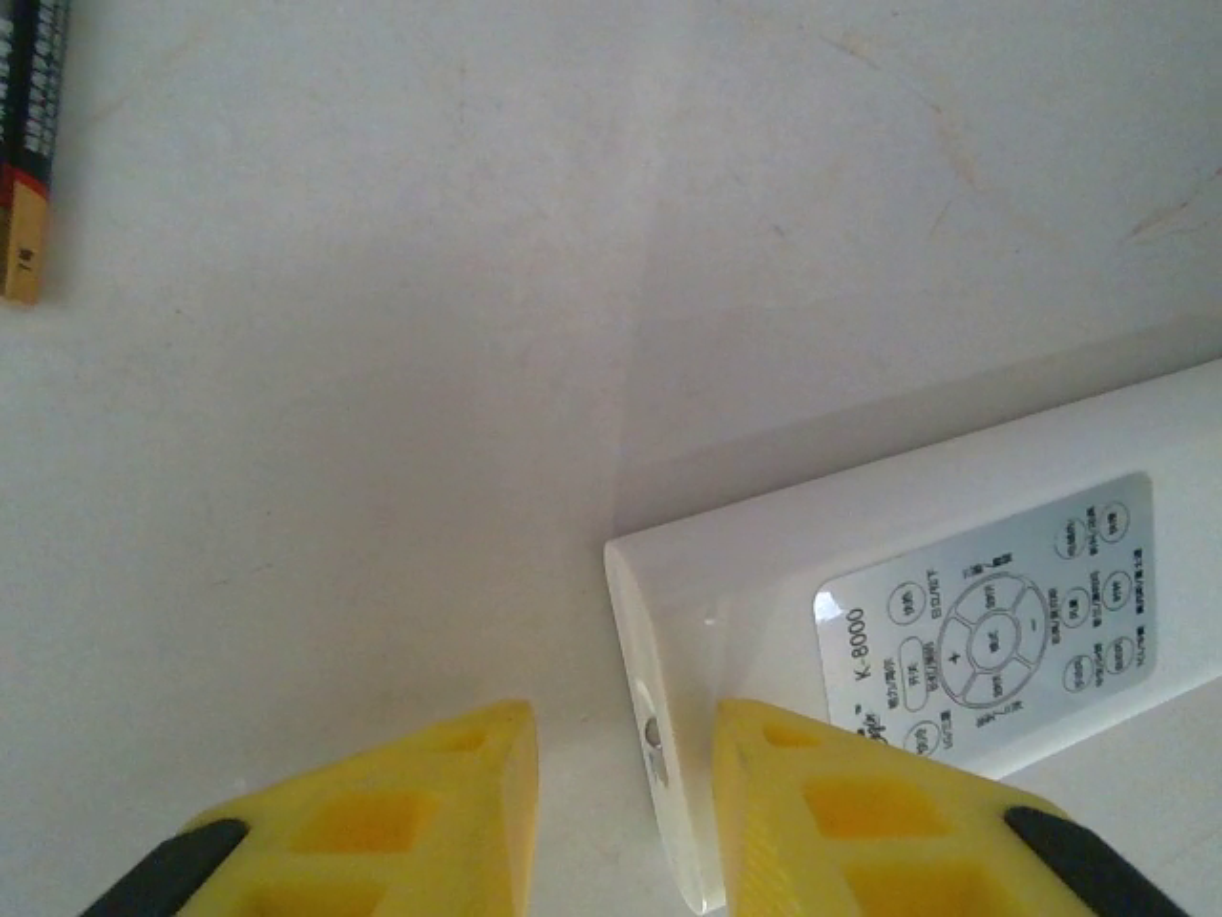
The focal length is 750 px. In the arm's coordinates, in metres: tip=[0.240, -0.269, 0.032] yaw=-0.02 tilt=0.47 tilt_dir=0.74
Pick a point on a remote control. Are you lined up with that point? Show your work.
Remote control: at (957, 619)
Where the gripper would land: (588, 688)
Gap right in the image ≈ 0.049 m
Gap up in the image ≈ 0.010 m
Image right, in the arm's axes = (cos(yaw), sin(yaw)) = (cos(-0.02), sin(-0.02)) = (1.000, -0.020)
Image up, in the arm's axes = (-sin(yaw), cos(yaw)) = (0.020, 1.000)
Move = gap right · image right + gap up · image up = 0.049 · (1.000, -0.020) + 0.010 · (0.020, 1.000) = (0.049, 0.009) m
Target = tip + move = (0.240, -0.269) + (0.049, 0.009) = (0.289, -0.260) m
Distance to move = √(0.049² + 0.009²) = 0.050 m
Lined up (within 0.02 m)? 0.050 ≥ 0.02, so no
